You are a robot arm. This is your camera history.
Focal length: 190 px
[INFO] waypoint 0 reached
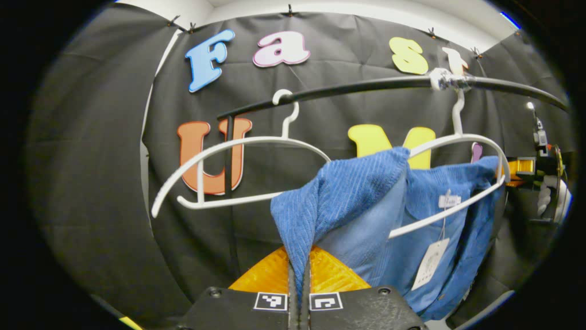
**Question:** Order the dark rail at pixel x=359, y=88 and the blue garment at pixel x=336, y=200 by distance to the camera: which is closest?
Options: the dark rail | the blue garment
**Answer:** the blue garment

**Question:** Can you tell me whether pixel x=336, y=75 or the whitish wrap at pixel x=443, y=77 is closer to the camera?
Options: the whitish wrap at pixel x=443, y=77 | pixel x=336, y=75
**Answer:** the whitish wrap at pixel x=443, y=77

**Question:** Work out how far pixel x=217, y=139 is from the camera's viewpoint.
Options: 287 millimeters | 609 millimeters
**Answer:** 609 millimeters

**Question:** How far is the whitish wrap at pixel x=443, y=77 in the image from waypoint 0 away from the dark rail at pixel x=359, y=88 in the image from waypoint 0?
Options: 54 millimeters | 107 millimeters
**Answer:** 107 millimeters

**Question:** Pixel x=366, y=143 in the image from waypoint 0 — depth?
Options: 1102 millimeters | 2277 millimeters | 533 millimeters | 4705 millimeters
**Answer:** 533 millimeters

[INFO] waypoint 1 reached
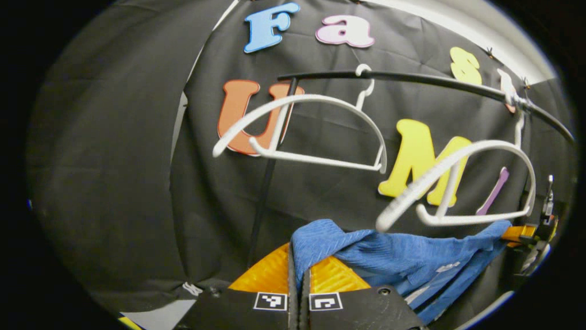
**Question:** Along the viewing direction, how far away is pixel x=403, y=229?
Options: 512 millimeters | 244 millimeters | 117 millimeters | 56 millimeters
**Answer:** 512 millimeters

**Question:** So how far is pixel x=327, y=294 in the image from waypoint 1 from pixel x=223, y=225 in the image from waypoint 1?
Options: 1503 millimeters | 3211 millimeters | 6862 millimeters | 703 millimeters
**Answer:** 703 millimeters

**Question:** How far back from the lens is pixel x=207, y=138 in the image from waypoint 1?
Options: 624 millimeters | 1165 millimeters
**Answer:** 624 millimeters

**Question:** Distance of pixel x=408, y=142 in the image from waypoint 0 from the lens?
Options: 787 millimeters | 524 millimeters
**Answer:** 524 millimeters

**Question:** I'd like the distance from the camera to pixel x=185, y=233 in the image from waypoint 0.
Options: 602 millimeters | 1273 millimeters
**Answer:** 602 millimeters

